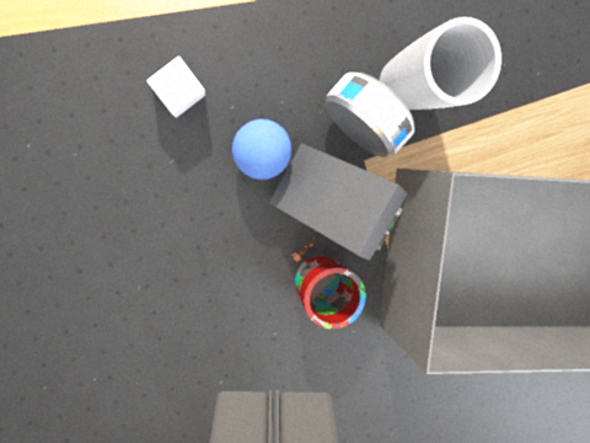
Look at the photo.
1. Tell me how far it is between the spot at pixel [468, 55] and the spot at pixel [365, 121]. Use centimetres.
11.3 centimetres.
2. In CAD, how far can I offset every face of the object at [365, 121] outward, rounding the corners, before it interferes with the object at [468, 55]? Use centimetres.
1.4 centimetres.
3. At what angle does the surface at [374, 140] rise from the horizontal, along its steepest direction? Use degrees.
89°.
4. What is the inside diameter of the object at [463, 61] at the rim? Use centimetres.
5.8 centimetres.
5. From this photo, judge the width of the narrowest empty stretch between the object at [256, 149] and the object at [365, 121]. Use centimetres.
4.7 centimetres.
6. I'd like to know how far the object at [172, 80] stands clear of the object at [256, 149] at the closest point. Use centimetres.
4.7 centimetres.
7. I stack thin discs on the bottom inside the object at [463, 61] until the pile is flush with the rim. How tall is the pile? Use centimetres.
10.2 centimetres.
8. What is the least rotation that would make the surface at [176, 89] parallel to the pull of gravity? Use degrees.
90°.
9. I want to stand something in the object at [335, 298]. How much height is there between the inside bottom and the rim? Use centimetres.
5.9 centimetres.
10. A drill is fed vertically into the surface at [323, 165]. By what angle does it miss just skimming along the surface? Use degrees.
42°.
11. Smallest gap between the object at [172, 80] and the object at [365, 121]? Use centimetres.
11.4 centimetres.
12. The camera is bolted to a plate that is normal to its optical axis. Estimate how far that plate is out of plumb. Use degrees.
75°.
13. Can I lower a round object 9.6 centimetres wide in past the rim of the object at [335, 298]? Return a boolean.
False
